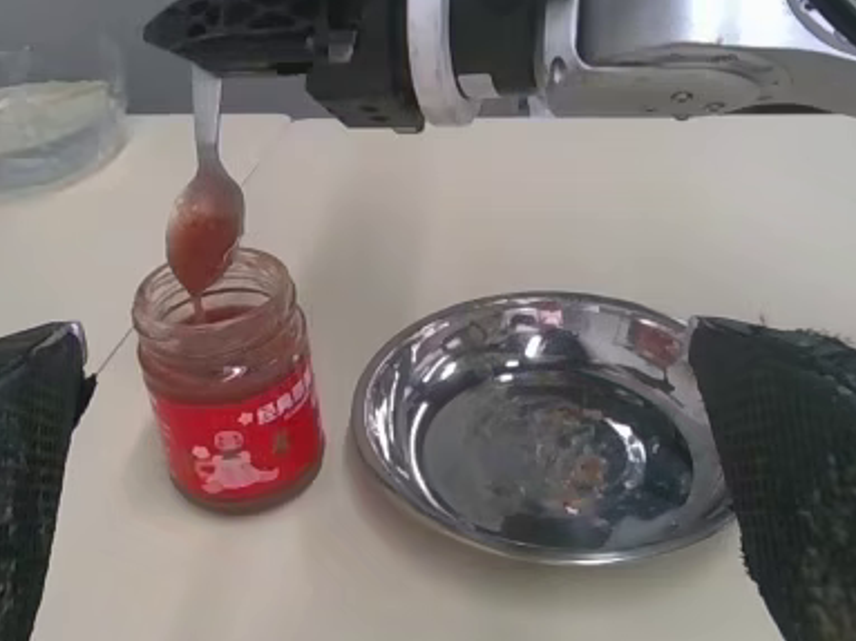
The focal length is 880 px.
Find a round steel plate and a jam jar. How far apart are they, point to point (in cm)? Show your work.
Round steel plate: at (533, 421), depth ~ 32.0 cm
Jam jar: at (226, 365), depth ~ 27.4 cm
Gap across the image ~ 11.0 cm
Depth gap = 32.0 - 27.4 = 4.6 cm
Distance = sqrt(gap across the image**2 + depth gap**2) = sqrt(11.0**2 + 4.6**2) = 11.9 cm
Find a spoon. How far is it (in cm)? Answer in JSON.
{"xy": [202, 237], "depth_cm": 27.7}
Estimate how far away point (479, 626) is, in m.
0.258
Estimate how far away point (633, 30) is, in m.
0.222
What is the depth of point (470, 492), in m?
0.294
